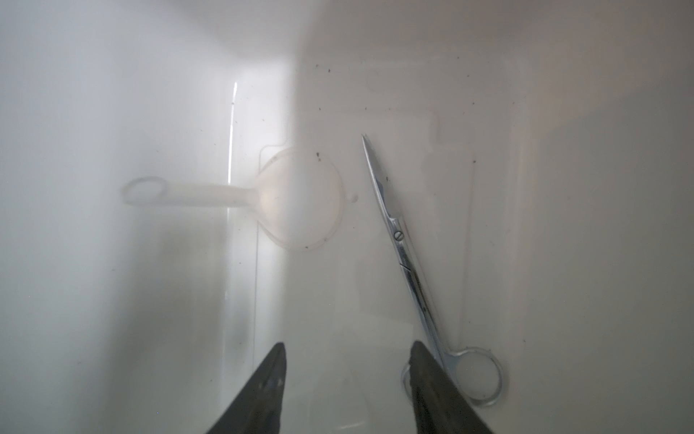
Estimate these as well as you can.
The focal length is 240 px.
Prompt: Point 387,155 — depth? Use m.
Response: Approximately 0.15 meters.

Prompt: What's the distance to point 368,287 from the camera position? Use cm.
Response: Approximately 15 centimeters.

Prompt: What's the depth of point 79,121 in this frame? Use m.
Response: Approximately 0.10 meters.

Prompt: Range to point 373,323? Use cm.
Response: Approximately 15 centimeters.

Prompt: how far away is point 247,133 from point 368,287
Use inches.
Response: Approximately 5 inches.

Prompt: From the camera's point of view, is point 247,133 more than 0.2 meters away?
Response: No.

